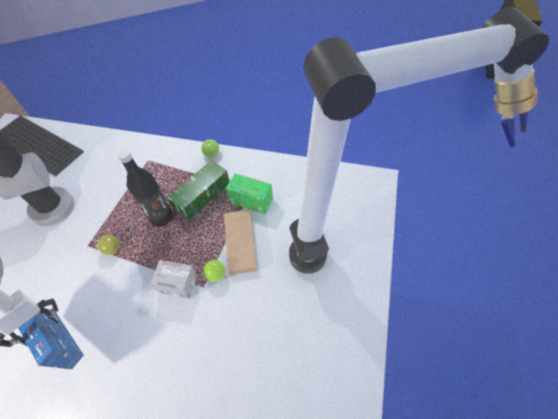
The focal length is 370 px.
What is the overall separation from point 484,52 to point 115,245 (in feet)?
3.318

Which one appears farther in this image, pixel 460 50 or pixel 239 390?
pixel 239 390

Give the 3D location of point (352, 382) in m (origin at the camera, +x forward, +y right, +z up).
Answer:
(0.883, 0.178, -0.418)

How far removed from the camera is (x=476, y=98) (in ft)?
7.805

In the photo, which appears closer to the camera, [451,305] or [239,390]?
[239,390]

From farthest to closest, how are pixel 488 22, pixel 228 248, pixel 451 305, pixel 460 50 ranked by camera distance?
pixel 451 305, pixel 228 248, pixel 488 22, pixel 460 50

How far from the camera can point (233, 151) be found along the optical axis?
4.248 feet

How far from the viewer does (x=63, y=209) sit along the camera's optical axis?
1.148 m

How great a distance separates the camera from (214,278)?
3.276 feet

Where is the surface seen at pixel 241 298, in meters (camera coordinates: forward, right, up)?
(1.007, -0.105, -0.244)

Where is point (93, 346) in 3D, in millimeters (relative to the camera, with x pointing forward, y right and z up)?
(954, -484, -356)

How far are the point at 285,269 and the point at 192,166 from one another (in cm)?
50.3

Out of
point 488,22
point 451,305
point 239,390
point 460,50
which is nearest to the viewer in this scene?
point 460,50

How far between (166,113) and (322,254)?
1852 millimetres

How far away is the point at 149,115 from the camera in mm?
2413

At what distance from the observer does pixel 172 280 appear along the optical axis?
38.06 inches

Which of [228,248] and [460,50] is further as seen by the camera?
[228,248]

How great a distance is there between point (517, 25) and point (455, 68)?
0.166m

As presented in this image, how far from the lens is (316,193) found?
29.41 inches

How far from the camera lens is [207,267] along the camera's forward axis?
1002 mm

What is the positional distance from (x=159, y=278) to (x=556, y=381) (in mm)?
1618

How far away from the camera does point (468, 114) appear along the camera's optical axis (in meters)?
2.302

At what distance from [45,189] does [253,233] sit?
0.636 metres
